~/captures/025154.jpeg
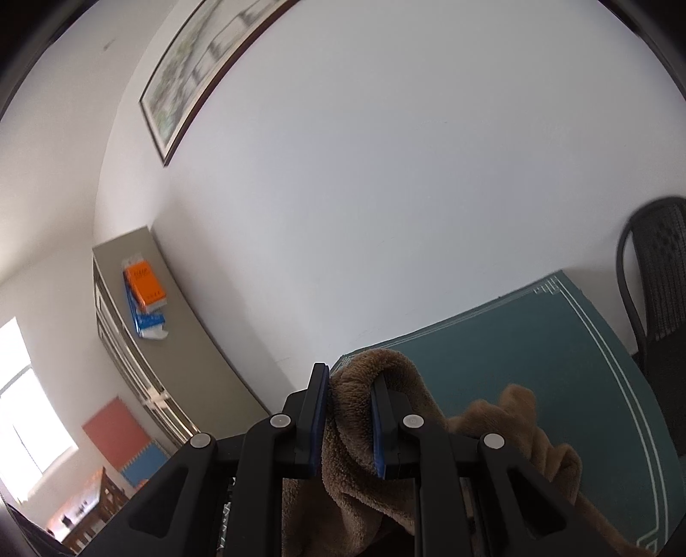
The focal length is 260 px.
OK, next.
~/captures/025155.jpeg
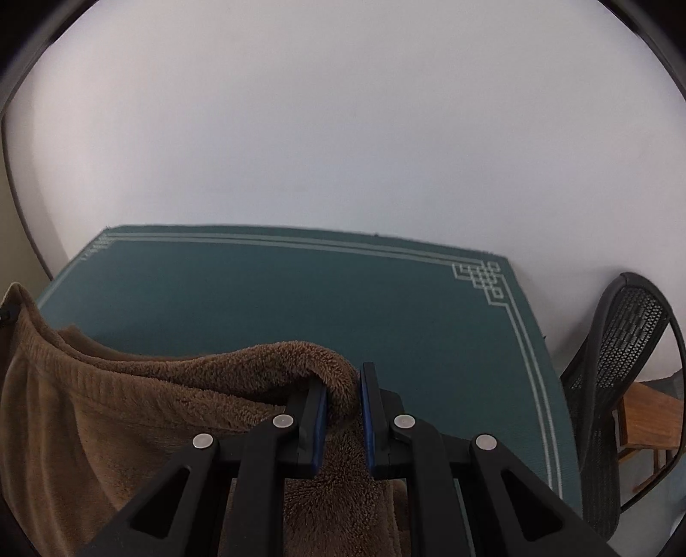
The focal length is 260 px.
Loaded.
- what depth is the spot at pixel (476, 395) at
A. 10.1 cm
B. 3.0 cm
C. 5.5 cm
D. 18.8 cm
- D. 18.8 cm
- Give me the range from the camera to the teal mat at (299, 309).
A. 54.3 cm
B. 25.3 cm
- B. 25.3 cm
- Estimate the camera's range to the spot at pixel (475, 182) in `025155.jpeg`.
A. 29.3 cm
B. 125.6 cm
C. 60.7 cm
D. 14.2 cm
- A. 29.3 cm
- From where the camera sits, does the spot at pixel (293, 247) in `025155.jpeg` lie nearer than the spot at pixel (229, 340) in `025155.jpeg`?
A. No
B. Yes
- A. No
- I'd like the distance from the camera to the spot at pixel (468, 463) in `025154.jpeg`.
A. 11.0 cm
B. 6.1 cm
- B. 6.1 cm
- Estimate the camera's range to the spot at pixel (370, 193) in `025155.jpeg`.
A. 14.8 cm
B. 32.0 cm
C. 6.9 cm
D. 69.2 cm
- B. 32.0 cm
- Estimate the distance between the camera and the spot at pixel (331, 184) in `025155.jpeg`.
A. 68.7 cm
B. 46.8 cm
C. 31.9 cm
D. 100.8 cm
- C. 31.9 cm
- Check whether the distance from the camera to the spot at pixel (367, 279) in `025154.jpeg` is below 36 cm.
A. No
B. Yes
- A. No
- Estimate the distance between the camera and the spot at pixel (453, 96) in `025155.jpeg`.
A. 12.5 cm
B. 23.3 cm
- B. 23.3 cm
